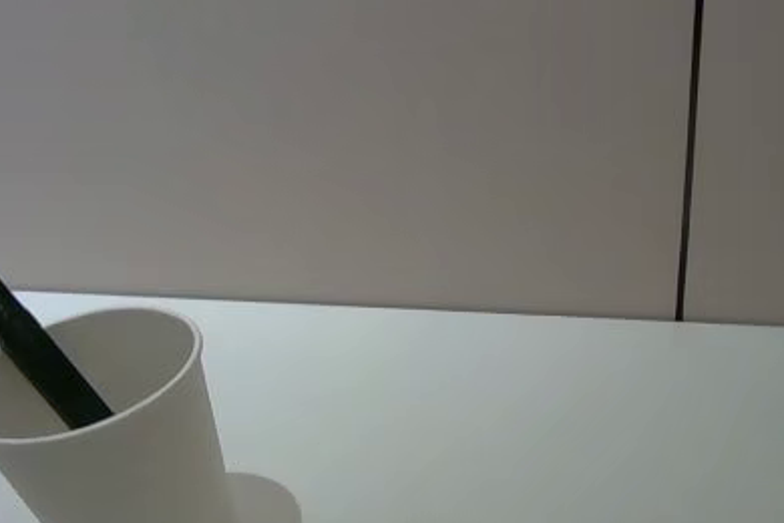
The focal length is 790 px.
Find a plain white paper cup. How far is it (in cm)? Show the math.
Pixel: (125, 489)
Edges: (42, 522), (204, 384)
Apparent span = √((204 - 42)² + (522 - 384)²) = 213 px
Real span ≈ 7.8 cm
Distance from the camera = focal length × real span / apparent span = 790 × 7.8 / 213 = 28.9 cm
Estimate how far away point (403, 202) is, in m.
0.488
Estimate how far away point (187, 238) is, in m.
0.531
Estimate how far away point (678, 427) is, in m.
0.424
